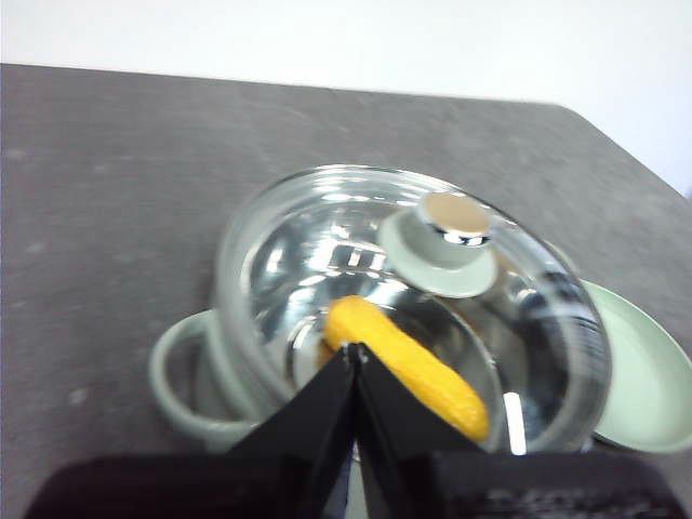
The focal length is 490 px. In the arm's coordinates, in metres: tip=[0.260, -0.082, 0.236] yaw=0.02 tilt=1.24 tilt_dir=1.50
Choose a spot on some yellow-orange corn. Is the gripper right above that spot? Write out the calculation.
Yellow-orange corn: at (406, 362)
Spot straight below the gripper: below the image
Gap right in the image: about 0.070 m
Gap up in the image: about 0.119 m
Image right, in the arm's axes = (cos(yaw), sin(yaw)) = (cos(0.02), sin(0.02)) = (1.000, 0.020)
Image up, in the arm's axes = (-sin(yaw), cos(yaw)) = (-0.020, 1.000)
Move = gap right * image right + gap up * image up = 0.070 * (1.000, 0.020) + 0.119 * (-0.020, 1.000) = (0.068, 0.120) m
Goal = tip + move = (0.260, -0.082) + (0.068, 0.120) = (0.328, 0.038) m
Distance to move = sqrt(0.068^2 + 0.120^2) = 0.138 m
Lined up (within 0.02 m)? 0.138 >= 0.02, so no
